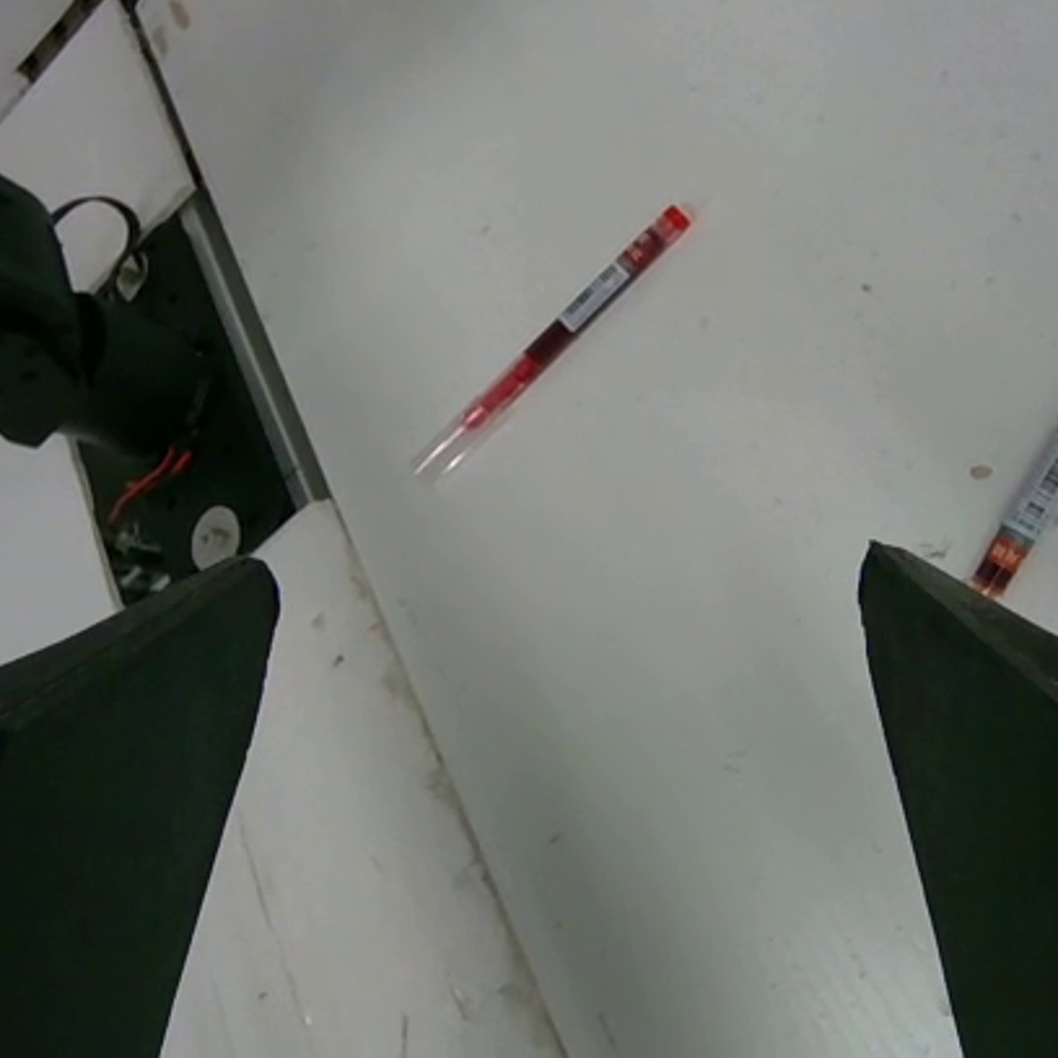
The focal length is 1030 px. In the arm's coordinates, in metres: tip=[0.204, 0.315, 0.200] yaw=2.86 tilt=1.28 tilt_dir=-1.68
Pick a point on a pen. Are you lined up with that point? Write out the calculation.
Pen: pixel (657, 239)
Going straight down, the gripper lands at: (888, 695)
Offset right in the image ≈ -0.062 m
Offset up in the image ≈ 0.162 m
Image right, in the arm's axes = (cos(yaw), sin(yaw)) = (cos(2.86), sin(2.86)) = (-0.961, 0.278)
Image up, in the arm's axes = (-sin(yaw), cos(yaw)) = (-0.278, -0.961)
Move = offset right × image right + offset up × image up = -0.062 × (-0.961, 0.278) + 0.162 × (-0.278, -0.961) = (0.015, -0.173) m
Goal = tip + move = (0.204, 0.315) + (0.015, -0.173) = (0.219, 0.142) m
Length of the move = √(0.015² + (-0.173)²) = 0.174 m
Lined up (within 0.02 m)? 0.174 ≥ 0.02, so no
